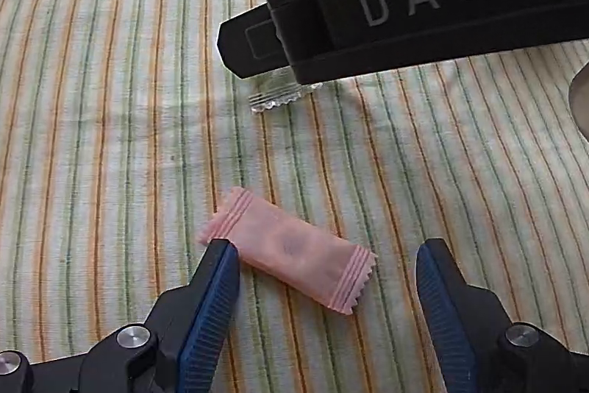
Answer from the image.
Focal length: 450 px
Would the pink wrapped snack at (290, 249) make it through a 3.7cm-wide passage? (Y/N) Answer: Y
